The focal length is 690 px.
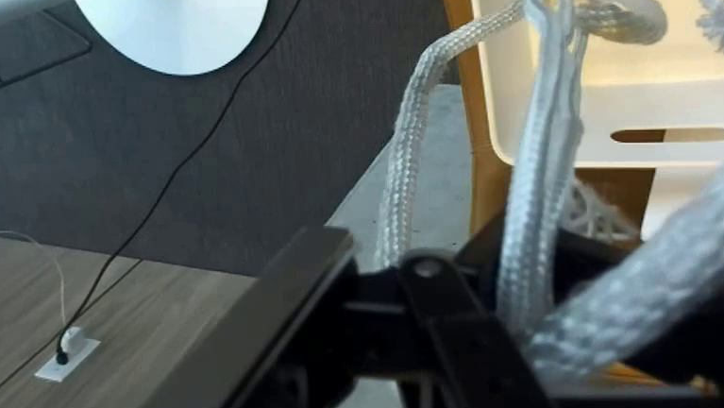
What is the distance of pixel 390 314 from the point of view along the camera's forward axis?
0.123 metres

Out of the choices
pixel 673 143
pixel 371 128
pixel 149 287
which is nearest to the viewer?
pixel 673 143

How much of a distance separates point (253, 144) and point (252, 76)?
7.25 inches

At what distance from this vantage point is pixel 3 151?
7.098 ft

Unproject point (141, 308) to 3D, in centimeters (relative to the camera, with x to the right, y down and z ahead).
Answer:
(-60.3, 28.4, 195.3)

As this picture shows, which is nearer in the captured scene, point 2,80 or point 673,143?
point 673,143

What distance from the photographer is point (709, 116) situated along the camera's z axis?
0.625 meters

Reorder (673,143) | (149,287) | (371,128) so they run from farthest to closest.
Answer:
(149,287) > (371,128) > (673,143)

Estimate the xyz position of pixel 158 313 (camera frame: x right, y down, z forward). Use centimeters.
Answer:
(-55.0, 29.3, 192.8)

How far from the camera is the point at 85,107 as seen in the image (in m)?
1.959

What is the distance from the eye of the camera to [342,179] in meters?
1.744

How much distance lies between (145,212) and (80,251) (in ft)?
1.019

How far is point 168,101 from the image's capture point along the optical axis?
183.8 centimetres

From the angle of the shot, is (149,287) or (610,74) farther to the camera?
(149,287)

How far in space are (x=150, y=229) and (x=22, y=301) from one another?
1.323ft

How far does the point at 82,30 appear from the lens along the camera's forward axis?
6.031ft

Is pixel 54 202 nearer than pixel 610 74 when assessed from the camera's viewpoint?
No

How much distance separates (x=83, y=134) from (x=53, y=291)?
18.28 inches

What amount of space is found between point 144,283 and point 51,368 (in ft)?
1.067

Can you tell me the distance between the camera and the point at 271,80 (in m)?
1.692

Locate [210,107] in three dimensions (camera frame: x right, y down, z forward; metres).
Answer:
(-0.388, -0.251, 1.797)

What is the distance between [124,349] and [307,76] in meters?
0.851

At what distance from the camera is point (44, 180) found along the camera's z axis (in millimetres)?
2153
